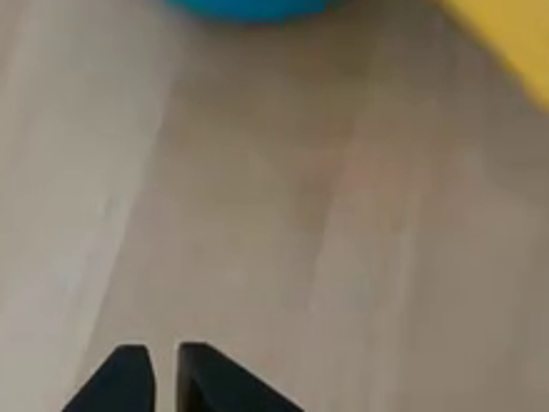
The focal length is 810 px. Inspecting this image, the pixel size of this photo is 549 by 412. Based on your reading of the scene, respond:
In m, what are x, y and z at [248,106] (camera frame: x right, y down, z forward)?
(-0.008, -0.027, 0.222)

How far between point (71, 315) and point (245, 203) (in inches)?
2.12

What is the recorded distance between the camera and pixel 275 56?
0.747 feet

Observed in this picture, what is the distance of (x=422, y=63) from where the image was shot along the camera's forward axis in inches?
8.97

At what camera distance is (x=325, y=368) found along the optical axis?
0.659 feet

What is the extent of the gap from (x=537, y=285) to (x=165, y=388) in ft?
0.302

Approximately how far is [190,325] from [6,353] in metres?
0.048

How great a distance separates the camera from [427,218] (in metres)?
0.214

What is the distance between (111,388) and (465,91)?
16.1 centimetres

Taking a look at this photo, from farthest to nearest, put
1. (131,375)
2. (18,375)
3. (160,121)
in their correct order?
1. (160,121)
2. (18,375)
3. (131,375)

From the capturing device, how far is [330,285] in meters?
0.207

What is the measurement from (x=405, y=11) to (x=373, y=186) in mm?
51

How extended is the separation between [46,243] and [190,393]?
12.7 centimetres

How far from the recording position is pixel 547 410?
20.0cm

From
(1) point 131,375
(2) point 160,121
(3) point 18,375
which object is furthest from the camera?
(2) point 160,121

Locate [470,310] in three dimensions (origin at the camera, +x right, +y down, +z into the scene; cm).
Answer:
(4.5, 2.5, 20.7)

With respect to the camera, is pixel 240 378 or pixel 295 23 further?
pixel 295 23

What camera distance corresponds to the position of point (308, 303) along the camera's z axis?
0.206 m

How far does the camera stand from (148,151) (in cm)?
21.8

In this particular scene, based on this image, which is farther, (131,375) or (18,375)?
(18,375)

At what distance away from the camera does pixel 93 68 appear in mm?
225

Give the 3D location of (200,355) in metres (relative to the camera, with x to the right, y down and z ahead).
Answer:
(-0.009, 0.019, 0.101)
